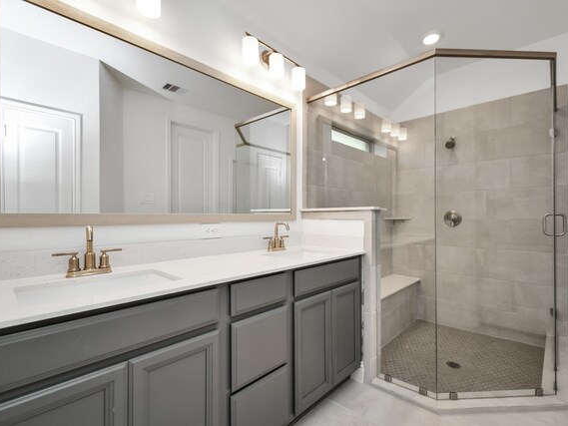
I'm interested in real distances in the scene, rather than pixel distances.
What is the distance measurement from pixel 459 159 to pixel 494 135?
0.35m

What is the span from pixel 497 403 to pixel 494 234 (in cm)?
112

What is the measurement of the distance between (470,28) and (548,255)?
1861mm

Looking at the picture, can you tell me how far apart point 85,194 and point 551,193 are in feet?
9.10

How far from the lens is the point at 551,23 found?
6.59 feet

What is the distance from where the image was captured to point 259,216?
1.82 m

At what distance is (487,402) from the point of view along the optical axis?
4.74 feet

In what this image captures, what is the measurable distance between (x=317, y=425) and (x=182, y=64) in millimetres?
2051

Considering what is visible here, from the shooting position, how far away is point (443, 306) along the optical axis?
1844mm

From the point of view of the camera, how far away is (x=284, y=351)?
1.24 metres

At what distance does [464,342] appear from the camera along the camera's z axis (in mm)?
1787

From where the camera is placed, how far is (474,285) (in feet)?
6.42

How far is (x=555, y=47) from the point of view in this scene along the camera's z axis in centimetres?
215

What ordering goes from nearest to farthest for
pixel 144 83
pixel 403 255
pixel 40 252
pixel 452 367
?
pixel 40 252
pixel 144 83
pixel 452 367
pixel 403 255

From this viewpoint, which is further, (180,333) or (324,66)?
(324,66)

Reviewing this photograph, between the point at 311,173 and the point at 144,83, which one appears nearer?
the point at 144,83

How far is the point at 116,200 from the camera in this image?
1.26 m

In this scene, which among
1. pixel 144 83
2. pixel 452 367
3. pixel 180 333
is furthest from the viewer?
pixel 452 367

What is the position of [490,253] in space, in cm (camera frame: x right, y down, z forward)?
(159, 31, 195)

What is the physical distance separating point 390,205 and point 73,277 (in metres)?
2.05

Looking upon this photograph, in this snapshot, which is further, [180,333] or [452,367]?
[452,367]

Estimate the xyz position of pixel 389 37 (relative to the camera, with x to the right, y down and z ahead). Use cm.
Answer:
(89, -147, 218)

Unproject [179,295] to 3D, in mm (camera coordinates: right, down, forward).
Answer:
(-354, 282, 925)
